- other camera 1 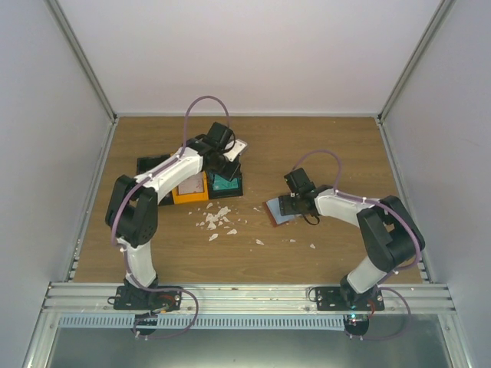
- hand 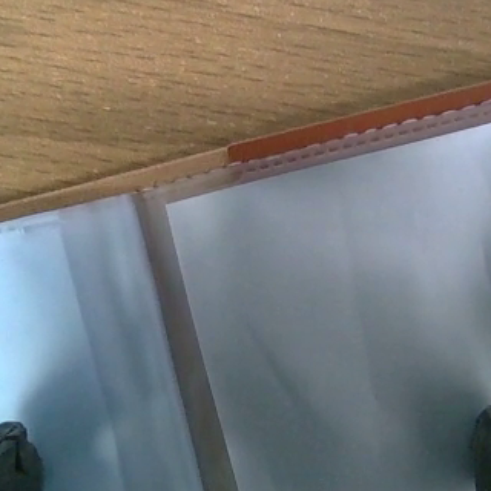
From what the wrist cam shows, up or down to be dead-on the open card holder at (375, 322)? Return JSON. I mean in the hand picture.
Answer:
{"estimate": "up"}
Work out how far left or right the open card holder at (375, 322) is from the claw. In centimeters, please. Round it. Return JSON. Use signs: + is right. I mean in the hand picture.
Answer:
{"right_cm": 2}
